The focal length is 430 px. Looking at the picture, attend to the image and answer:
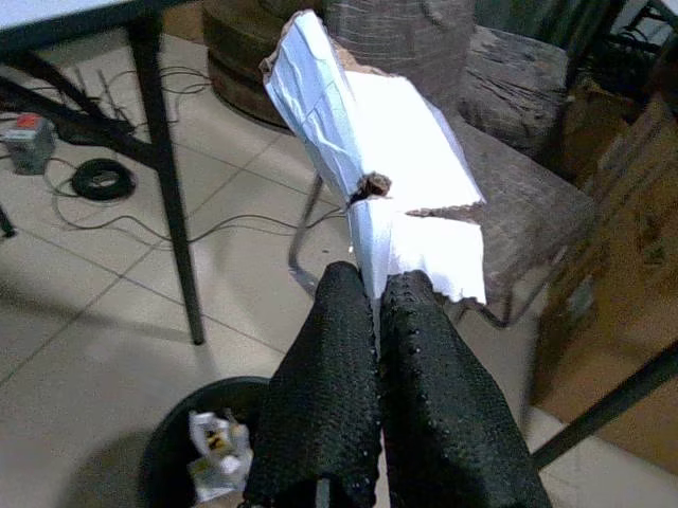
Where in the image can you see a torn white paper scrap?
(397, 180)

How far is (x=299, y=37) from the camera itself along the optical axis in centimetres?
12.3

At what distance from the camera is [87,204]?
1.149 m

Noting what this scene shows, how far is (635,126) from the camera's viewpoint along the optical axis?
1.055 meters

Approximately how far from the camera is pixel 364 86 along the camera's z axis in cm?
13.0

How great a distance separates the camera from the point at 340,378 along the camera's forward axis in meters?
0.061

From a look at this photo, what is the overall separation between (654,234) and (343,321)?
0.869 meters

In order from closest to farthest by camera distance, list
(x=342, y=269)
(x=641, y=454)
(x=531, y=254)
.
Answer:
1. (x=342, y=269)
2. (x=531, y=254)
3. (x=641, y=454)

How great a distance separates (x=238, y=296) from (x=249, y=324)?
7.9 cm

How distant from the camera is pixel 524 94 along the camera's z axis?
1104mm

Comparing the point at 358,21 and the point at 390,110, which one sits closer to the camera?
the point at 390,110

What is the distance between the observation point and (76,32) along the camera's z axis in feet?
1.183

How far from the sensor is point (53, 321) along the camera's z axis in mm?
907

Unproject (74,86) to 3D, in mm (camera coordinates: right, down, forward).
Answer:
(-324, -196, 527)

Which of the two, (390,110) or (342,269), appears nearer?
(342,269)

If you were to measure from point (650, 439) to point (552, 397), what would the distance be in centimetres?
18.8

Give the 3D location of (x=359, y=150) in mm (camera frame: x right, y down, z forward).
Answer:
(5, -24, 107)

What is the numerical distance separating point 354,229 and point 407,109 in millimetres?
52
